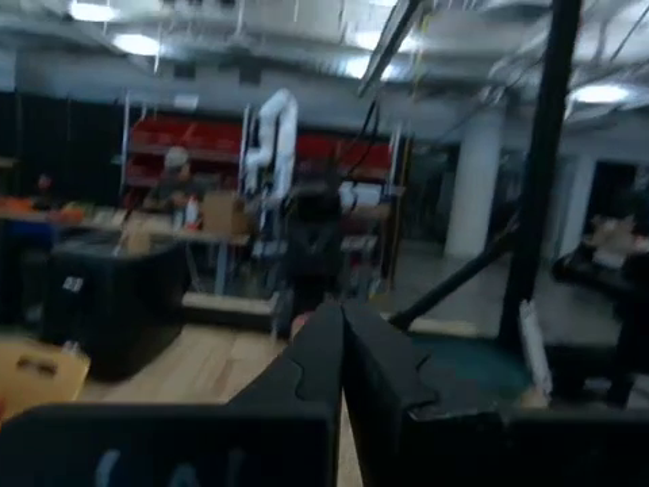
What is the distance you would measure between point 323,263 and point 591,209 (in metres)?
6.052

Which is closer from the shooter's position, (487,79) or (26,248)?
(26,248)

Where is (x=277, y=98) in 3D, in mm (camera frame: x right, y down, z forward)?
(-295, -906, 2730)

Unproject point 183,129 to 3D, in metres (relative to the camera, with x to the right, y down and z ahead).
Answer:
(-1.486, -1.197, 4.540)

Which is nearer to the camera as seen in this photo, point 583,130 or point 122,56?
point 122,56

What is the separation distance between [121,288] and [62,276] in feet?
0.235

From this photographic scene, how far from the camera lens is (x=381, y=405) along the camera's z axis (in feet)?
0.227

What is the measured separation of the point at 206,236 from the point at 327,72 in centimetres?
313.8

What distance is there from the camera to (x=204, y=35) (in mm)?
4917

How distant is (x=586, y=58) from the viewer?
4.803 meters

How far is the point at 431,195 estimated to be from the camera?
5.765 metres

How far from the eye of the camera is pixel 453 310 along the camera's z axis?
4219 mm

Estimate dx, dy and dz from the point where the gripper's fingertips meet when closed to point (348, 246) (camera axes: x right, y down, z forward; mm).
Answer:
(27, -15, 517)

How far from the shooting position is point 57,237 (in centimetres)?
294.6

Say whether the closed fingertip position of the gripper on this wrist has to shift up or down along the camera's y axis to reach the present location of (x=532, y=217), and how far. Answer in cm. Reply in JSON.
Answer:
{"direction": "up", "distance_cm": 6.4}

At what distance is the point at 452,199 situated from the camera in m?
5.790

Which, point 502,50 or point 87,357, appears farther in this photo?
point 502,50

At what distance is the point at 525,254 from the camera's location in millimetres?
764

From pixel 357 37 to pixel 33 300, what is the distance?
13.369 feet

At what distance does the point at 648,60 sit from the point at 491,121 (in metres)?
1.637

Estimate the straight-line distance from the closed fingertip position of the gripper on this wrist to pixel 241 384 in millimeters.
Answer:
508

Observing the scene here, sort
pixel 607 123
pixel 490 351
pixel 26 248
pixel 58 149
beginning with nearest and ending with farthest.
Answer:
pixel 490 351 → pixel 26 248 → pixel 58 149 → pixel 607 123

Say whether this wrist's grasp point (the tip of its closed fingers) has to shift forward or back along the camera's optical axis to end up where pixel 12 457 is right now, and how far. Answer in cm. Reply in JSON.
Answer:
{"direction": "back", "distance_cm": 7.6}

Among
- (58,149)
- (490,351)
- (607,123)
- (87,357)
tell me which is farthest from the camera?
(607,123)

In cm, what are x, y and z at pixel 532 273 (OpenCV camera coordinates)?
(35.7, 5.3, 76.6)

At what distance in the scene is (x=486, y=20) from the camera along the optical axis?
4555 millimetres

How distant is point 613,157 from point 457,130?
1914mm
